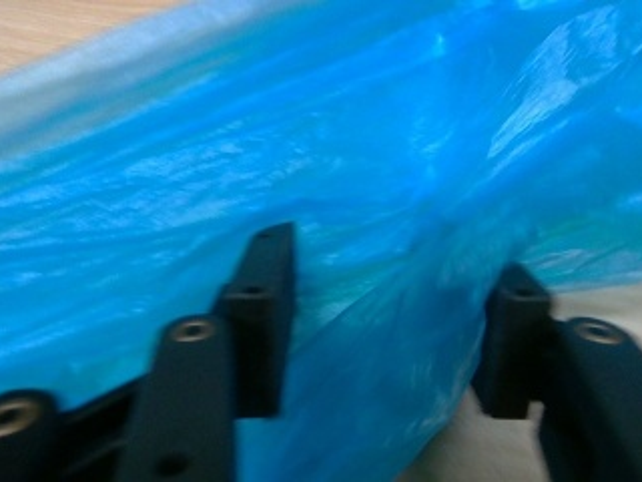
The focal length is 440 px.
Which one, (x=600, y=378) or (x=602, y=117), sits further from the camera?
(x=602, y=117)

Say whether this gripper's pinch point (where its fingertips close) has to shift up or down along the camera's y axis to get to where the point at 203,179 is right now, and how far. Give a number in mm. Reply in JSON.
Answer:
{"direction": "up", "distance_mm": 26}

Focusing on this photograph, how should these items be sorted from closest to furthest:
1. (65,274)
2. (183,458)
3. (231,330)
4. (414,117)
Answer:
1. (183,458)
2. (231,330)
3. (65,274)
4. (414,117)

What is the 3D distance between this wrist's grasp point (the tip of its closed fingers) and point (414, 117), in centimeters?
5.3

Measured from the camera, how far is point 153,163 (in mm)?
125

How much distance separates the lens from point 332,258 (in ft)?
0.354

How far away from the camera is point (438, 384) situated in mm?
91

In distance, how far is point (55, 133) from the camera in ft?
0.434

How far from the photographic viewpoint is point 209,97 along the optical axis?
0.140 meters

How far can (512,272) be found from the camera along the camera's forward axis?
0.085 m

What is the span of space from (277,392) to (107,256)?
0.200 ft

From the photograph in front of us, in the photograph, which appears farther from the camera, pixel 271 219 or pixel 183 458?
pixel 271 219

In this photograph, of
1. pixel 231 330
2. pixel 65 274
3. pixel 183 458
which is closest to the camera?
pixel 183 458

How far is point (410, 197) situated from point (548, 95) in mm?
58

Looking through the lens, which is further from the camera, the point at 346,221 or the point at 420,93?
the point at 420,93

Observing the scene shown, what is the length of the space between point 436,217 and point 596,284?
0.041 meters

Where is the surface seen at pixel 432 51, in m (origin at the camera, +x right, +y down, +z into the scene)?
(0.038, -0.064, 0.146)

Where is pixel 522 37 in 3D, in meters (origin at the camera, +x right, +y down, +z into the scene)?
(0.067, -0.068, 0.143)

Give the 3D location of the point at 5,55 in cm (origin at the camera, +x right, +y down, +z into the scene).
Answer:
(-11.3, -6.7, 15.6)

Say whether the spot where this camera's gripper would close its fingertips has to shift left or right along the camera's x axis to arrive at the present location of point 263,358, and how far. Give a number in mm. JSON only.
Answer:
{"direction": "left", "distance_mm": 20}

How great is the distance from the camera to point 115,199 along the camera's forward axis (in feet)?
0.391

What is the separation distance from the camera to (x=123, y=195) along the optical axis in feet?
0.393

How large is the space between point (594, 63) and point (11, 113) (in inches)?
7.27

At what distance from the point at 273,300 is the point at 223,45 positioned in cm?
11.4

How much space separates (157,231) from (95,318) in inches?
1.03

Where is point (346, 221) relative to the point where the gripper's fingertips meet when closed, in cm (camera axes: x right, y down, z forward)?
(-0.3, -1.4, 0.1)

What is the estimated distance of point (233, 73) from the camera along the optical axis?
0.146m
